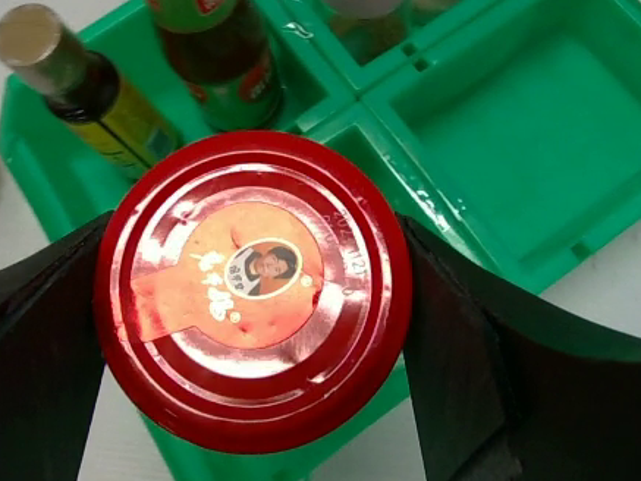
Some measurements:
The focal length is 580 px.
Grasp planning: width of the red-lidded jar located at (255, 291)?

Edge to edge, the red-lidded jar located at (255, 291) spans 6.3 cm.

